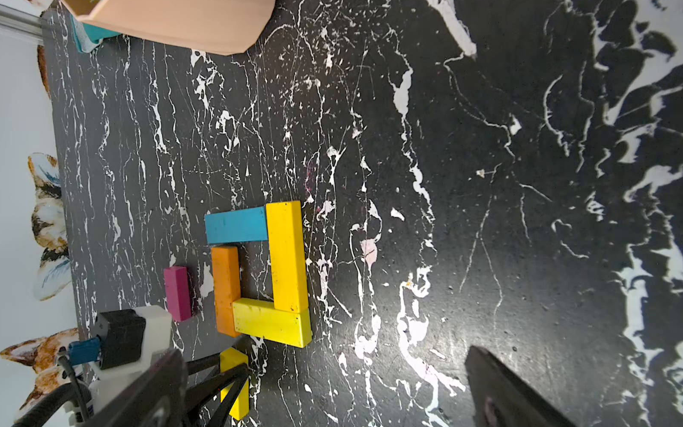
larger camera distance the surface at (420, 212) or the surface at (132, 416) ... surface at (420, 212)
the surface at (128, 252) distance from lens (m) ... 0.437
straight-line distance the surface at (416, 64) to the surface at (80, 218) (m) ... 0.653
